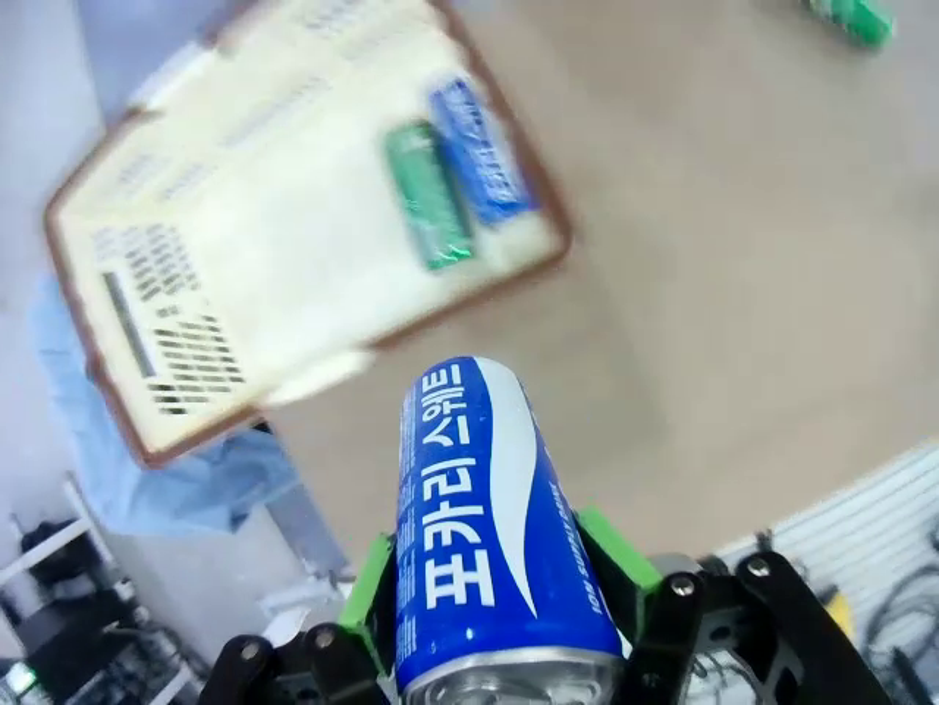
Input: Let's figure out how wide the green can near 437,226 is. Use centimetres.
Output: 4.5 centimetres.
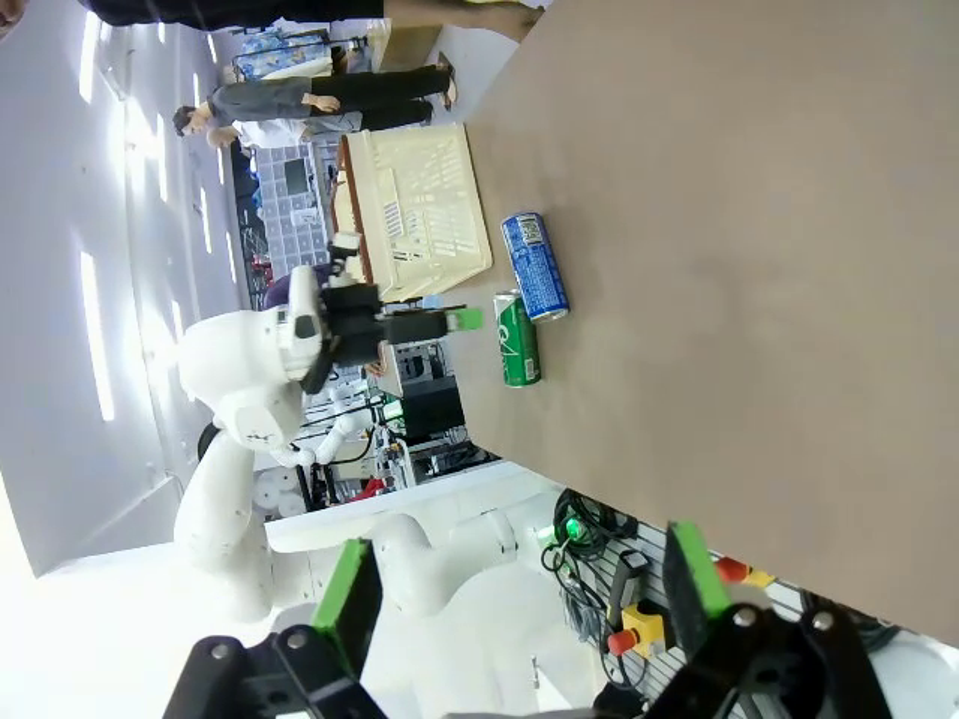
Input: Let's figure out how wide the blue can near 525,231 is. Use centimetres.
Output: 5.2 centimetres.
